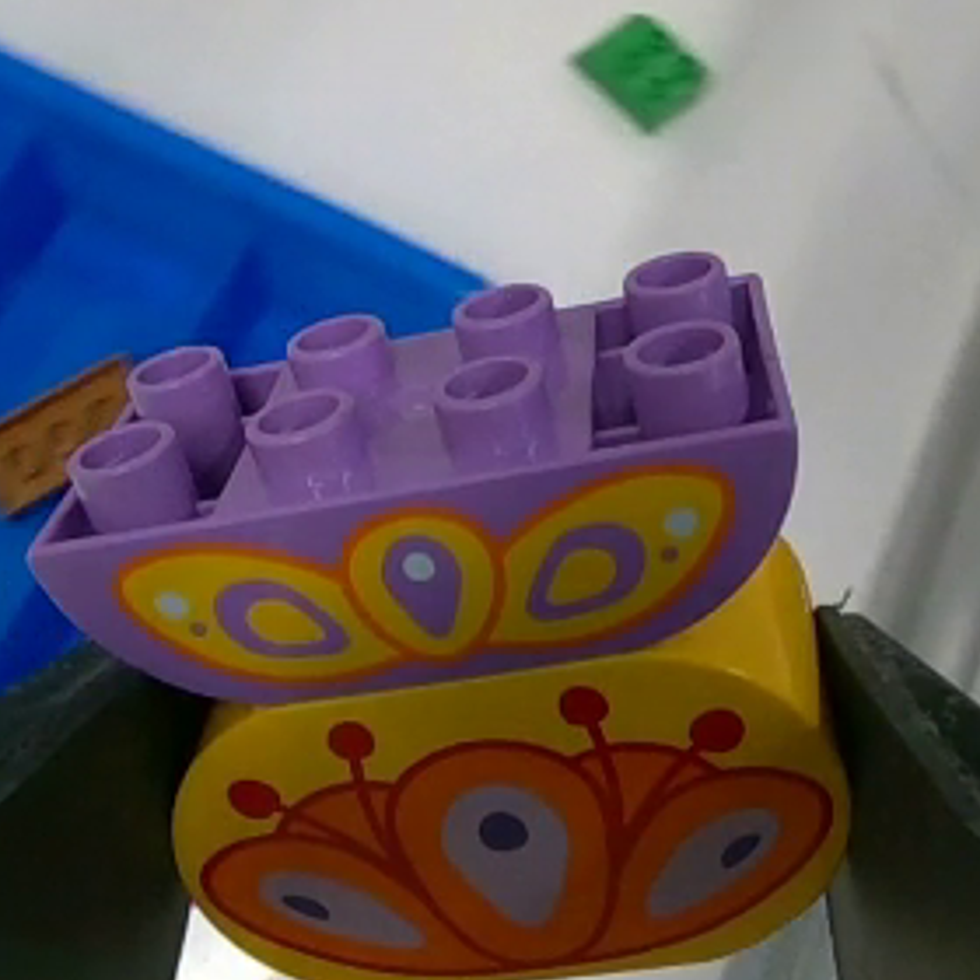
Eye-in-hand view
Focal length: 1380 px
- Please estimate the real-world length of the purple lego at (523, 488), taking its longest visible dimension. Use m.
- Looks like 0.063 metres.
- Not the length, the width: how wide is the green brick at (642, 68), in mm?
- 47 millimetres or so.
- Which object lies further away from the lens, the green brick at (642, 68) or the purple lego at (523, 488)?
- The green brick sits farther back.
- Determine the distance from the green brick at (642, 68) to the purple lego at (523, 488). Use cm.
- Close to 48.0 centimetres.
